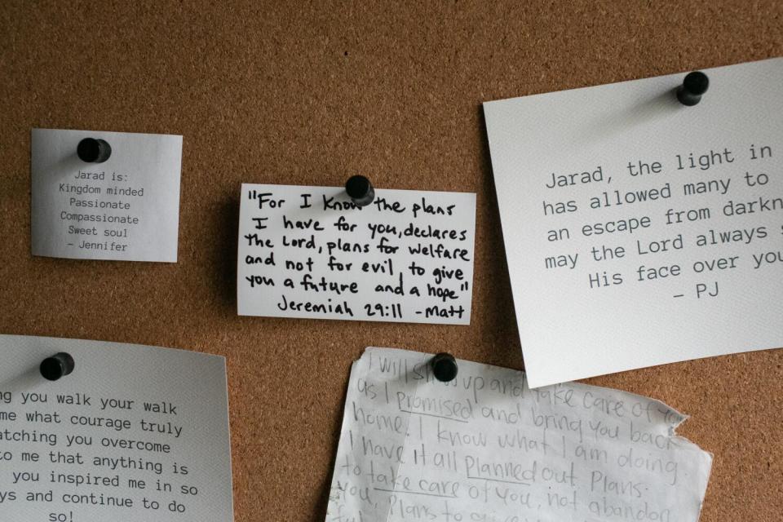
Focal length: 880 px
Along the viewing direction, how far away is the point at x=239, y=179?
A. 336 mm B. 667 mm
A
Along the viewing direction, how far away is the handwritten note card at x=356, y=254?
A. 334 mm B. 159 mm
A
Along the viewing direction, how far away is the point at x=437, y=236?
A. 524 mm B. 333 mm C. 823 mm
B
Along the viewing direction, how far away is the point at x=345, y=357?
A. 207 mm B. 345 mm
B
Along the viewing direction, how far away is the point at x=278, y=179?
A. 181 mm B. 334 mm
B
